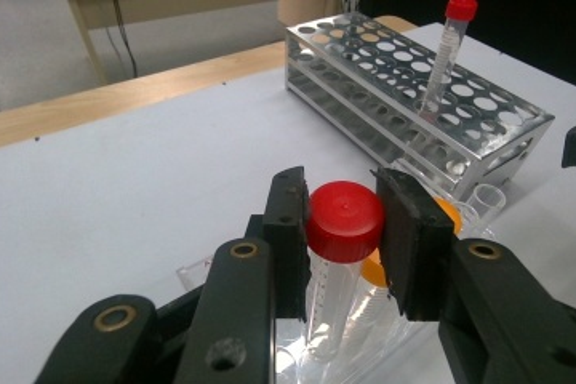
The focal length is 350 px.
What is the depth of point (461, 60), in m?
0.499
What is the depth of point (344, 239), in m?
0.091
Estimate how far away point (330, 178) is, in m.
0.319
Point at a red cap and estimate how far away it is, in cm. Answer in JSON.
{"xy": [344, 226], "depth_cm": 9.3}
